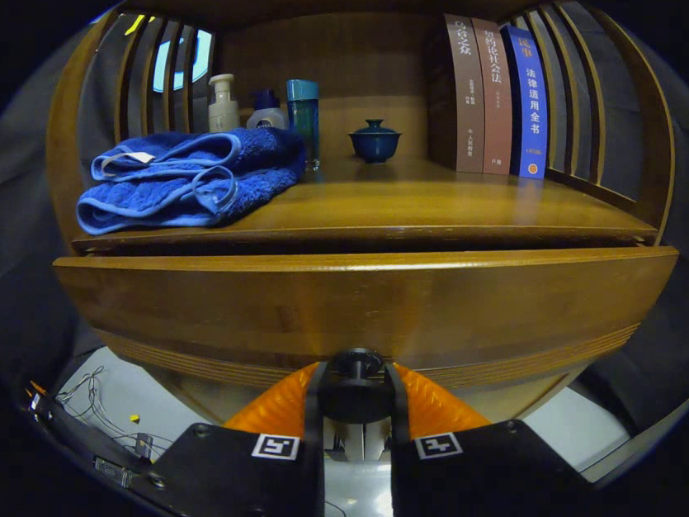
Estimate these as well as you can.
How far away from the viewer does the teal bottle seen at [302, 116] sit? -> about 28.7 centimetres
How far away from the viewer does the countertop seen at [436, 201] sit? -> about 16.4 centimetres
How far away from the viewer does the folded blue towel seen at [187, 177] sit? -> about 14.7 centimetres
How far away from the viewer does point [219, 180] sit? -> about 14.3 centimetres
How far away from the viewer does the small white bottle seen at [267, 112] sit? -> about 30.8 centimetres
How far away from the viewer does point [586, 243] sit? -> about 11.6 centimetres
